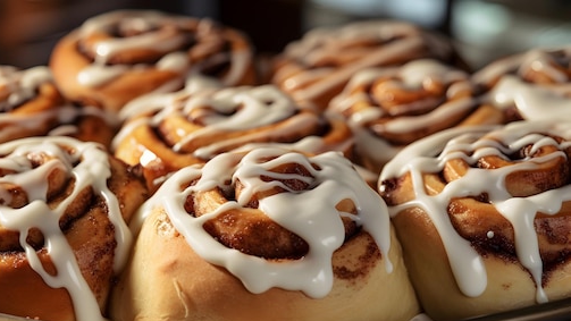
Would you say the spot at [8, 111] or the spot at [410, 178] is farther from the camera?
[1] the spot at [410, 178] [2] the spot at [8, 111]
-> [2] the spot at [8, 111]
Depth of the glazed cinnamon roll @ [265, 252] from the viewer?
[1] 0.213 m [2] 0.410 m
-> [2] 0.410 m
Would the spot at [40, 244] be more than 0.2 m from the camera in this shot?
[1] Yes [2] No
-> [1] Yes
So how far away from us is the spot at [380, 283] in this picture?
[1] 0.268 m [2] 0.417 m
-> [2] 0.417 m
